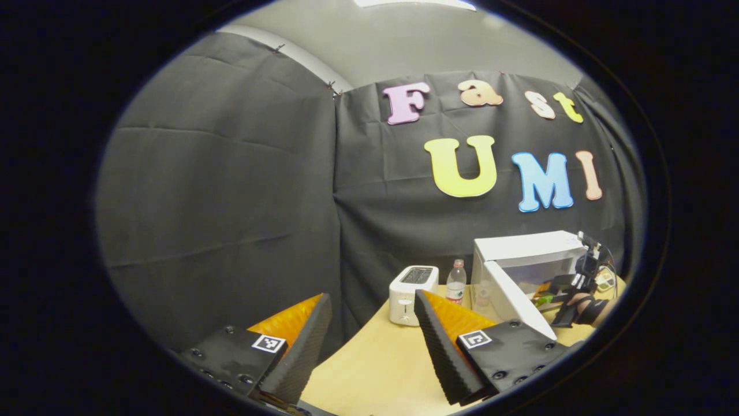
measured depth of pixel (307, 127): 83.0 cm
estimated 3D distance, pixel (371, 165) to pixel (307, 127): 41.3 cm
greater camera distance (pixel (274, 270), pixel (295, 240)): pixel (295, 240)
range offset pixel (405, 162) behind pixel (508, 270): 50.3 cm
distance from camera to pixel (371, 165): 92.1 cm
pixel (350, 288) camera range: 94.9 cm
